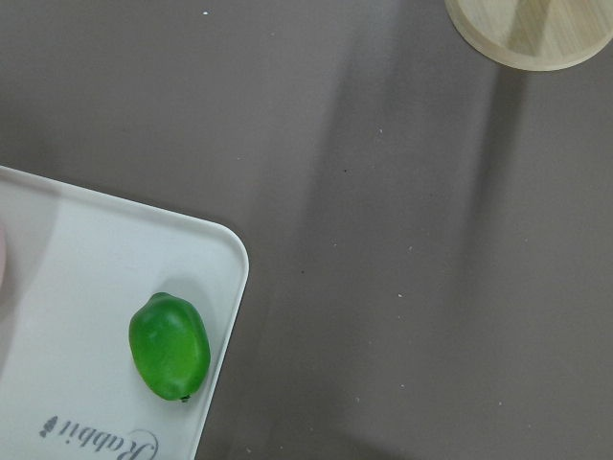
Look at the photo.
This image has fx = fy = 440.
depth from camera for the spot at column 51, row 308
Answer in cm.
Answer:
Roughly 34.1 cm.
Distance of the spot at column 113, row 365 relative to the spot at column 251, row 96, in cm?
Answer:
Roughly 23.7 cm.
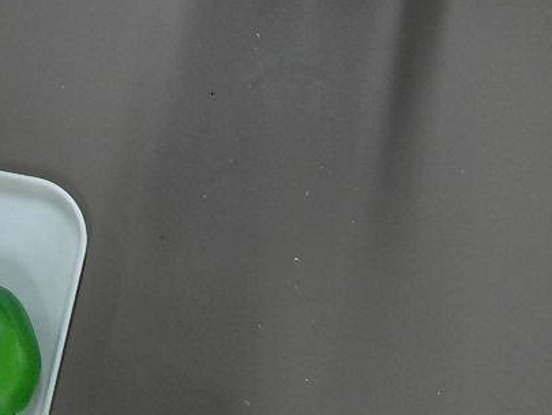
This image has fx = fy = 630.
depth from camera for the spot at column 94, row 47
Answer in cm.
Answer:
Roughly 36.0 cm.
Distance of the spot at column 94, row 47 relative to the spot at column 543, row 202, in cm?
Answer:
Roughly 27.0 cm.
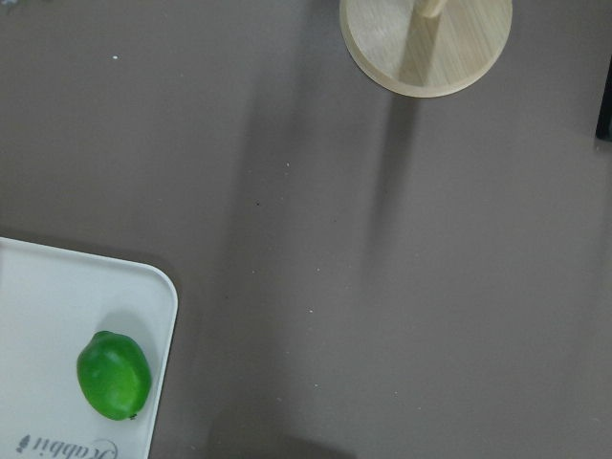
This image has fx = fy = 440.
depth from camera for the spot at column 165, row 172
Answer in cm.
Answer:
Roughly 39.4 cm.
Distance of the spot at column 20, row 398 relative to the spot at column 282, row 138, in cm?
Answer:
Roughly 32.6 cm.
